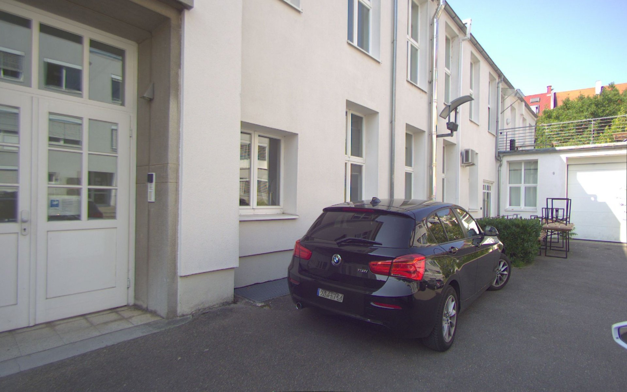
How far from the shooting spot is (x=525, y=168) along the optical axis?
16.3m

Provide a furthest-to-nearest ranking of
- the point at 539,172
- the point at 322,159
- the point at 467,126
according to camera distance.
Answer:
the point at 539,172
the point at 467,126
the point at 322,159

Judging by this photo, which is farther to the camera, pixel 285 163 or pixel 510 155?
pixel 510 155

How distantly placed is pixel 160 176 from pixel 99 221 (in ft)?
3.19

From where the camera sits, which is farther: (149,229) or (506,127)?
(506,127)

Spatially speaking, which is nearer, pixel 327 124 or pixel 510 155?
pixel 327 124

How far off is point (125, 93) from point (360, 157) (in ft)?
17.9

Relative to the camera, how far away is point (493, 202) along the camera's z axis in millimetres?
16615

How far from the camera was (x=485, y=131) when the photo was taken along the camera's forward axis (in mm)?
15402

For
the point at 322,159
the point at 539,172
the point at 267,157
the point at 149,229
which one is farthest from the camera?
the point at 539,172

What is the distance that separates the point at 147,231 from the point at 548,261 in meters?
8.46

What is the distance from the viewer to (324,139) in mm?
6481

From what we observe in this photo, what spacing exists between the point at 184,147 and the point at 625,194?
17.9 m

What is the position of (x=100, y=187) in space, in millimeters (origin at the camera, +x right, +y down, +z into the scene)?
(-2576, -126, 3851)

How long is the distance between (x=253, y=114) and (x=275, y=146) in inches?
46.0

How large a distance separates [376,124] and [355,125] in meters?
0.65

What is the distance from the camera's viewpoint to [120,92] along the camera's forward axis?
399cm

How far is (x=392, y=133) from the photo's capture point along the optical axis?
8.60 meters

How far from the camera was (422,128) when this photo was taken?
10.0 metres

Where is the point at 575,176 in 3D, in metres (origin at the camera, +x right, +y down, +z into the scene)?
(12.11, -0.98, 14.98)

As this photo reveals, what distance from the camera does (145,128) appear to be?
12.9ft

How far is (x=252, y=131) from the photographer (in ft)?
18.6

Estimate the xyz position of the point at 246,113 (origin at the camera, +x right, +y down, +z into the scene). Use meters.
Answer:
(-1.10, -1.28, 5.06)
